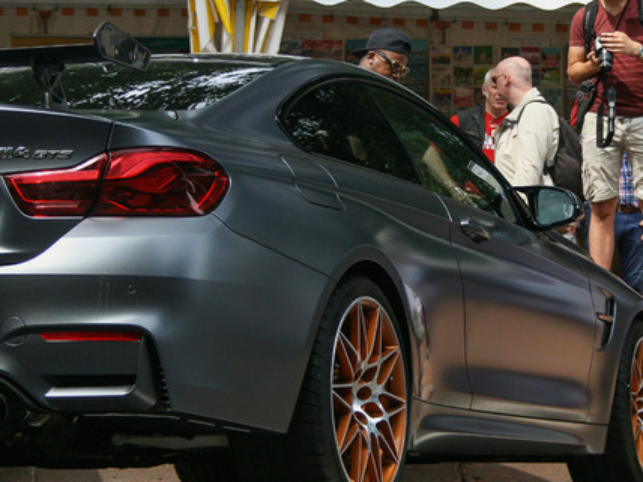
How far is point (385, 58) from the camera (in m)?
9.766
